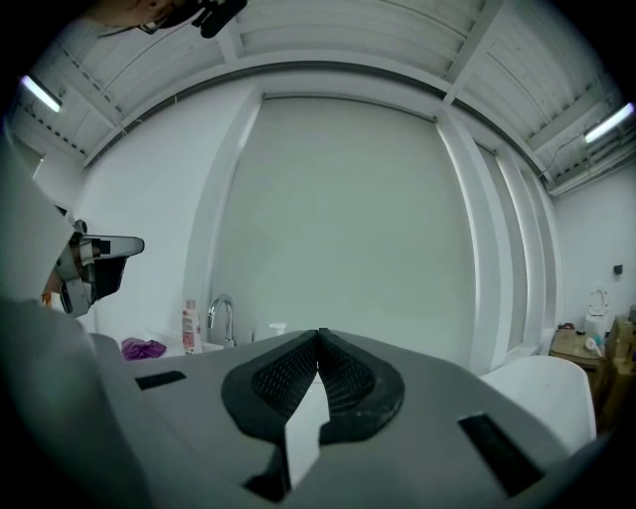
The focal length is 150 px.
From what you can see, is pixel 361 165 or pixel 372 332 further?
pixel 361 165

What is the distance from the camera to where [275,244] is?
65.7cm

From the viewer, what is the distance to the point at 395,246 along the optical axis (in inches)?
26.46

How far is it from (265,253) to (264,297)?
7.73 inches

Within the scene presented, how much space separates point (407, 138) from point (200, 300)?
158.1 cm

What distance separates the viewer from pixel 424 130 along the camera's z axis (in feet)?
2.783

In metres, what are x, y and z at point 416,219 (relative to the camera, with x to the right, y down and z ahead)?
(0.523, -0.189, 0.703)

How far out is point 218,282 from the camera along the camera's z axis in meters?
0.619

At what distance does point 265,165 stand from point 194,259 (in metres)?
0.602

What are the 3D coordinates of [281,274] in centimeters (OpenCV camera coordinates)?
(-15.8, 8.7, 63.3)

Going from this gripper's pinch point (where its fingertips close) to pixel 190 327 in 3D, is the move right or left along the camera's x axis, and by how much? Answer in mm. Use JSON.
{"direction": "left", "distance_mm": 402}

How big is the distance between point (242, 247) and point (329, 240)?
0.399 metres

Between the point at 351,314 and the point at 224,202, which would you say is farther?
the point at 224,202

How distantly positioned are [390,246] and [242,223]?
0.712 m

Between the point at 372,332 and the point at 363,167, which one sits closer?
the point at 372,332

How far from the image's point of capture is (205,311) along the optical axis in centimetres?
58.1

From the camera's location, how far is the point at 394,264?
0.657 m

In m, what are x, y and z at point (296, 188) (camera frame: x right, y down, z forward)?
(-0.108, -0.331, 0.708)

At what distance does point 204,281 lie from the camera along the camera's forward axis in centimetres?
59.5

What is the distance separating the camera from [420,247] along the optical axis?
0.678 metres

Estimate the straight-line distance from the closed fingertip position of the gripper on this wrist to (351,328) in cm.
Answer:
58.4

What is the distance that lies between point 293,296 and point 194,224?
530 mm

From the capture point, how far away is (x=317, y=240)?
0.665m

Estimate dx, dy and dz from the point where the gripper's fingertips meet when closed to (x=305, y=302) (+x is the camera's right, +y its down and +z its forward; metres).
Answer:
(-0.047, 0.150, 0.510)

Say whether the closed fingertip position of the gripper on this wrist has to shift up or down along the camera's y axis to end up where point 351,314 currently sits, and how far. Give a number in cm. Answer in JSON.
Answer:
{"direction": "down", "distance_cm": 20.5}
